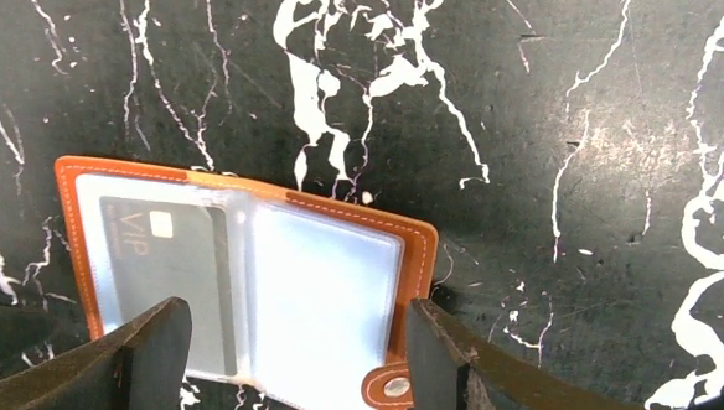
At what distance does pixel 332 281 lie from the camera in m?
0.193

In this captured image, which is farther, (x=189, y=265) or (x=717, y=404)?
(x=189, y=265)

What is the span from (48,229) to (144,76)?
95 mm

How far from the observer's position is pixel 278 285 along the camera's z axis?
20.4cm

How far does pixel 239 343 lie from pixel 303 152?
0.088m

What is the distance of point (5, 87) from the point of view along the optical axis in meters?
0.212

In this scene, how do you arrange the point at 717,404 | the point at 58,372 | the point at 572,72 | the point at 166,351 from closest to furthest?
the point at 717,404
the point at 58,372
the point at 166,351
the point at 572,72

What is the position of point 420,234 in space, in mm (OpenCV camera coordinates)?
(19, 10, 181)

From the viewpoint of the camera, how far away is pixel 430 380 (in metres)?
0.114

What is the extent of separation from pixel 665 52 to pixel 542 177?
49mm

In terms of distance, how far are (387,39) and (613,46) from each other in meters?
0.067

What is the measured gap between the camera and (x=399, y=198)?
0.200 m

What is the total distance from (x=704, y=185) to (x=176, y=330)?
6.59 inches

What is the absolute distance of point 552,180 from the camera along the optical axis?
187mm

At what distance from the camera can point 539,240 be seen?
19.6 centimetres

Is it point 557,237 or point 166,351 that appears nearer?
point 166,351

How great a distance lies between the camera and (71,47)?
0.200 meters

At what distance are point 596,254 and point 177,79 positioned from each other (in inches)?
6.42

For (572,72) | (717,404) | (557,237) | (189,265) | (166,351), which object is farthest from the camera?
(189,265)

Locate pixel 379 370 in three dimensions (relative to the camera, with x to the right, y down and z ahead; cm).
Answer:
(0.6, 5.7, 18.0)

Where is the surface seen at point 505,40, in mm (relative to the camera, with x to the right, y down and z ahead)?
(44, -50, 173)

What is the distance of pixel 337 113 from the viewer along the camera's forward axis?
19.1cm

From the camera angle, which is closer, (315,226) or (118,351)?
(118,351)
